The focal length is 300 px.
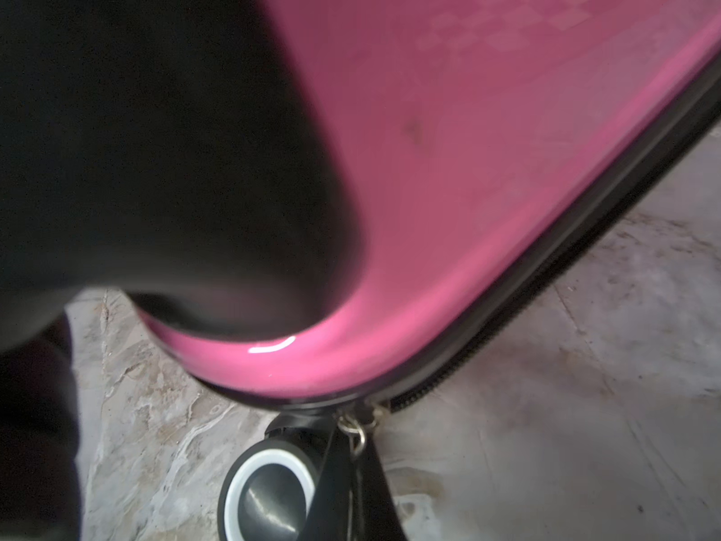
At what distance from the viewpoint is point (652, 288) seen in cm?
17.8

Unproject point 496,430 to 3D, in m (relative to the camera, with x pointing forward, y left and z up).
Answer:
(0.169, -0.074, -0.082)

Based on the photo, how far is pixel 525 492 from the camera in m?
0.155

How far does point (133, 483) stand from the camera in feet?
0.703

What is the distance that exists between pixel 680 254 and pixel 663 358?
2.42 inches

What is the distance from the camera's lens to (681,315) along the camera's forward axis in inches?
6.64

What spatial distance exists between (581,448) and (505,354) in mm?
52

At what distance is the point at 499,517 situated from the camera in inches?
6.03

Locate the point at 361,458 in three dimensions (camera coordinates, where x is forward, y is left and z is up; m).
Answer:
(0.078, 0.000, -0.045)

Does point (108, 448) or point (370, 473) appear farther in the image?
point (108, 448)

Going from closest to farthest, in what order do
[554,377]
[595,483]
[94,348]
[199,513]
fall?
[595,483], [554,377], [199,513], [94,348]

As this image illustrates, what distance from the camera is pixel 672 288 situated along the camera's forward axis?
17.5cm

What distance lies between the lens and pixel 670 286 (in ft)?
0.578

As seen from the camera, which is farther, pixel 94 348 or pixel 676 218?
pixel 94 348

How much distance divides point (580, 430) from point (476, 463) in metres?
0.055

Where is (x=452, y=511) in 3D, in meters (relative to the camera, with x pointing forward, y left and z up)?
(0.159, -0.047, -0.116)

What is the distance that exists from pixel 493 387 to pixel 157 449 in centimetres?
23.9

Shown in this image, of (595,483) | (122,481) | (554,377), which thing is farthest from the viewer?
(122,481)

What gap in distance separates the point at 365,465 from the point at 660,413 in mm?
166

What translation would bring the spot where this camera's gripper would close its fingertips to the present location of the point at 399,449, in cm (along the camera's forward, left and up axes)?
(8.2, -2.5, -4.7)

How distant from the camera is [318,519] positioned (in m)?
0.061

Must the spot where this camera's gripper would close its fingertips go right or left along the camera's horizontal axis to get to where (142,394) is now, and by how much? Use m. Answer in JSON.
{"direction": "left", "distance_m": 0.179}

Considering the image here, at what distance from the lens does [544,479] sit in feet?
0.508

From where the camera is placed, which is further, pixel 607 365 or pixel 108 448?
pixel 108 448

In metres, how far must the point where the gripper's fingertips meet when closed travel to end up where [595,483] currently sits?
0.135

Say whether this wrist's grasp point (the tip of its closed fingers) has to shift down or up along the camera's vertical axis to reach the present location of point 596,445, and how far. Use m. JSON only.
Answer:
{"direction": "down", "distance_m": 0.031}
